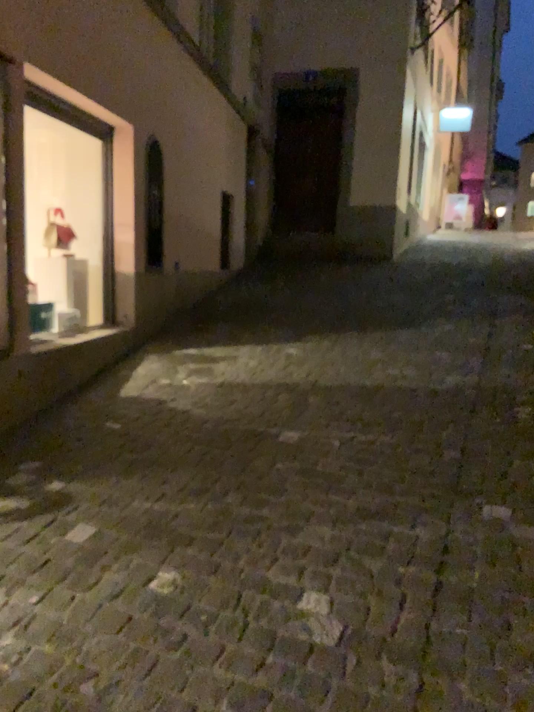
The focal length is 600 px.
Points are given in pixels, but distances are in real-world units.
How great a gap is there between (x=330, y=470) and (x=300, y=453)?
21cm

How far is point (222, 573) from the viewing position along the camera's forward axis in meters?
1.96

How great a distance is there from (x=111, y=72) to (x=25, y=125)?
0.74 meters

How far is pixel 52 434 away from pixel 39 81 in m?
1.94

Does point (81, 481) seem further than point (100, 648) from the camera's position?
Yes

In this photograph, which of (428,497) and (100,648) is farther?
(428,497)

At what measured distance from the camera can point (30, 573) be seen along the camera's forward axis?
194 centimetres

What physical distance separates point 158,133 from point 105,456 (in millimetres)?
3068

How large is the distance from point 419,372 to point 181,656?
2.75 m

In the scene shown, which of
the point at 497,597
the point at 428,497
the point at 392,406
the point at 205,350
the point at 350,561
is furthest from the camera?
the point at 205,350

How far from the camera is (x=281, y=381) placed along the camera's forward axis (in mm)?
3814

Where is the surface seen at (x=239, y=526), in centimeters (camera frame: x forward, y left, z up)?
(222, 10, -66)

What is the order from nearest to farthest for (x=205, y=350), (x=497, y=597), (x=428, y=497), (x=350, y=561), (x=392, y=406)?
(x=497, y=597), (x=350, y=561), (x=428, y=497), (x=392, y=406), (x=205, y=350)

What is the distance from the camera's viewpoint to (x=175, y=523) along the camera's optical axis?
2236 millimetres

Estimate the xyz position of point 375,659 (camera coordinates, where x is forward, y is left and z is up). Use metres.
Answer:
(1.63, -0.30, -0.84)

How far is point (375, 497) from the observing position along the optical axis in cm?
243

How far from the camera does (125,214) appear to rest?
462 cm

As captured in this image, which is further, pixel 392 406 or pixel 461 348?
pixel 461 348

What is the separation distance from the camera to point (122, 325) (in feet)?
15.2

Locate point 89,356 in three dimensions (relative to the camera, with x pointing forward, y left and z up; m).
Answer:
(3.88, 1.15, -0.05)

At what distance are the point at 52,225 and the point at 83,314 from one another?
68cm

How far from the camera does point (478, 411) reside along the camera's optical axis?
3.31m

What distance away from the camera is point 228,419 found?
3.20m
